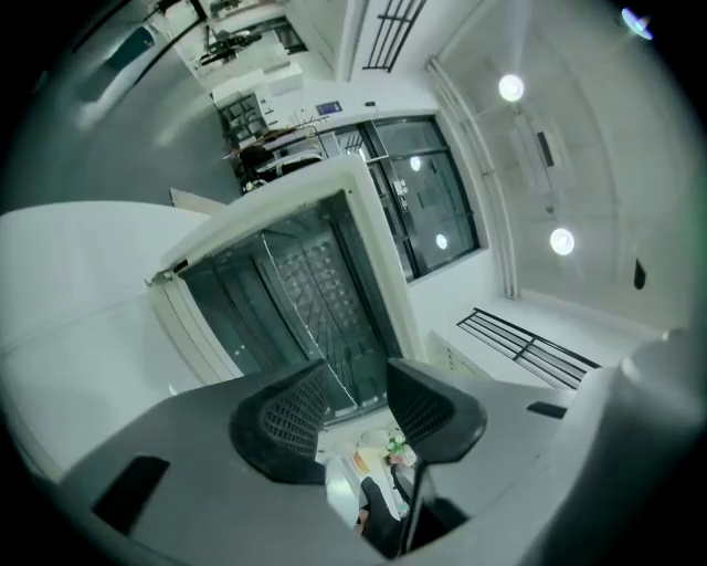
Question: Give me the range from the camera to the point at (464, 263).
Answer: 321 centimetres

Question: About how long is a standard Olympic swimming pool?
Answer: 50 metres

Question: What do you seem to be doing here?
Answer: Reaching toward a glass-fronted cabinet

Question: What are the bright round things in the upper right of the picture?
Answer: They are lights on the ceiling.

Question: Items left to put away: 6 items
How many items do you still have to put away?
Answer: 6 items

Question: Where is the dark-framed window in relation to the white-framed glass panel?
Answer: The dark-framed window is to the right of the white-framed glass panel and a little higher in the picture.

